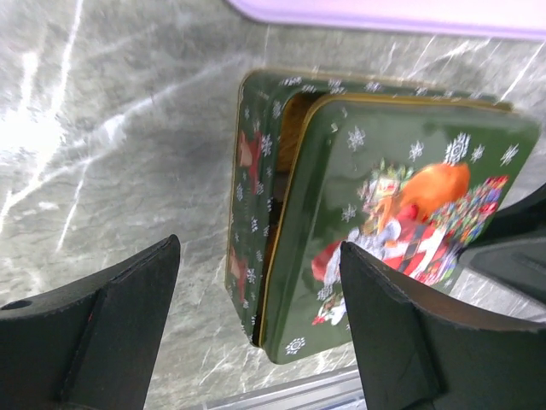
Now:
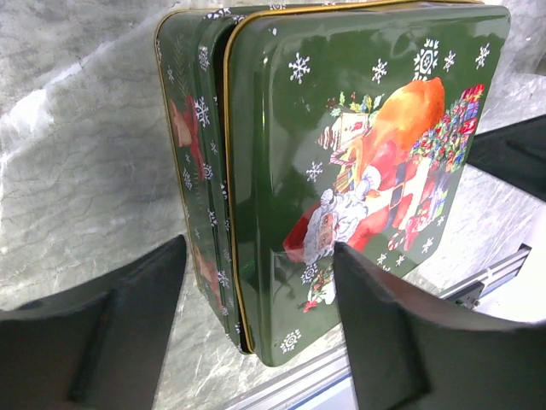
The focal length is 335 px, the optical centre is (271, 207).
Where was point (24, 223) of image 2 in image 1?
[91, 210]
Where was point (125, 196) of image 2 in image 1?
[168, 201]
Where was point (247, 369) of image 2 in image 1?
[249, 371]
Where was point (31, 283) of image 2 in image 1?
[87, 257]
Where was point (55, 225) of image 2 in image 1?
[112, 215]
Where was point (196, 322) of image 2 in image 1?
[209, 316]
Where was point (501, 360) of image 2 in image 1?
on the gripper
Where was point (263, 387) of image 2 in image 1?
[261, 392]
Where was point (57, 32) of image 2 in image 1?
[140, 75]
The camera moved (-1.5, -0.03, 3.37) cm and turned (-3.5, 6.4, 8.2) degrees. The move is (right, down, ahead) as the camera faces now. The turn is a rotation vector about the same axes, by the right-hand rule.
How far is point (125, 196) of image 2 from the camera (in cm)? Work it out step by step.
In image 1: (168, 201)
Lens distortion: small
With the camera's turn undone = (168, 201) rotated by (3.5, -6.4, -8.2) degrees = (124, 198)
Shift in y = 198 - 196 = 2 px, too small to triangulate
Depth ≈ 16.5 cm
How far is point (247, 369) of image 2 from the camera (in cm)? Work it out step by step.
In image 1: (249, 371)
Lens distortion: small
With the camera's turn undone = (249, 371) rotated by (3.5, -6.4, -8.2) degrees = (234, 352)
Shift in y = 352 - 369 = -17 px
Pixels from centre = 352 - 207 = 145 px
Depth = (focal length × move down - pixels from centre × move ahead) / shift = (335 × (-0.03) - 145 × 3.37) / (-17) = (-10.05 - 488.65) / (-17) = -498.7 / (-17) = 29.3 cm
